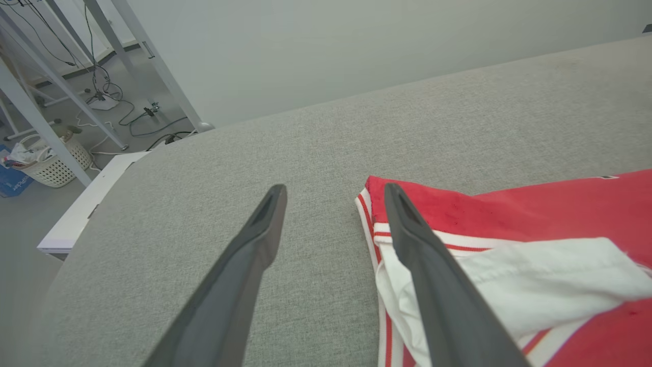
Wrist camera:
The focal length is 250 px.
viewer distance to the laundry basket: 99.5cm.
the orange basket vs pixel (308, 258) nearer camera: Not in view.
